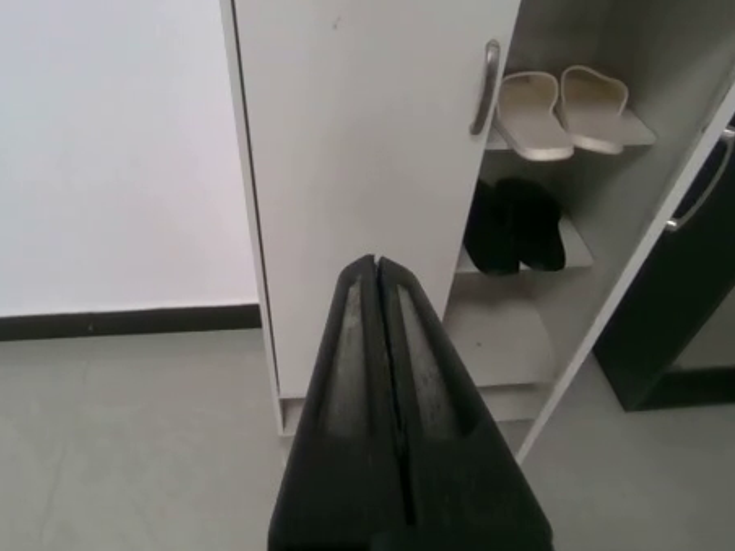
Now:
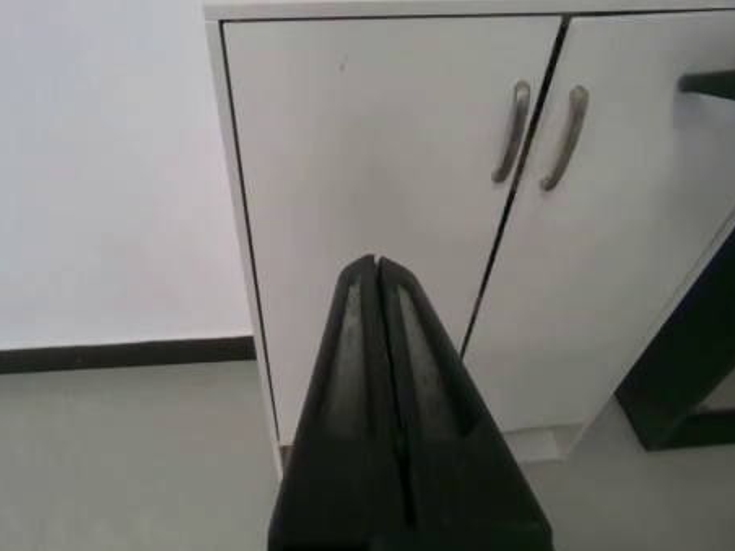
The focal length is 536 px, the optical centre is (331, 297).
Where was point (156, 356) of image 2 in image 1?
[164, 323]
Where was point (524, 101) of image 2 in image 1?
[494, 60]
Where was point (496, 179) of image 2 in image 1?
[472, 131]
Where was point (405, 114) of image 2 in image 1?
[390, 69]
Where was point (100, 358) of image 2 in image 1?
[110, 324]
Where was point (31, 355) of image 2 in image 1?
[46, 320]
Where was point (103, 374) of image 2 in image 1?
[113, 340]
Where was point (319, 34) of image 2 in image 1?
out of view
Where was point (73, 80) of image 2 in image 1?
[93, 53]
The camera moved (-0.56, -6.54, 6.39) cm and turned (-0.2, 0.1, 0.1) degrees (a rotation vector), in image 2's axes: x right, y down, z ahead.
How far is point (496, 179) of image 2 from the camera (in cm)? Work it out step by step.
In image 1: (472, 131)
Lens distortion: small
Corrected for the turn = (472, 131) rotated by (0.2, -0.1, -0.1) degrees = (471, 129)
Disparity in y = 129 − 179 = -50 px
Pixels from centre = 129 − 297 = -168 px
Depth = (focal length × move down − pixels from centre × move ahead) ÷ disparity = (536 × (-6.54) − (-168) × 6.39) ÷ (-50) = (-3505.44 − (-1073.52)) ÷ (-50) = -2431.92 ÷ (-50) = 48.6 cm
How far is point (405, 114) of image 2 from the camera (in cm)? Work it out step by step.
In image 1: (390, 69)
Lens distortion: small
Corrected for the turn = (390, 69) rotated by (0.2, -0.1, -0.1) degrees = (389, 67)
Disparity in y = 67 − 114 = -47 px
Pixels from centre = 67 − 297 = -230 px
Depth = (focal length × move down − pixels from centre × move ahead) ÷ disparity = (536 × (-6.54) − (-230) × 6.39) ÷ (-47) = (-3505.44 − (-1469.7)) ÷ (-47) = -2035.74 ÷ (-47) = 43.3 cm
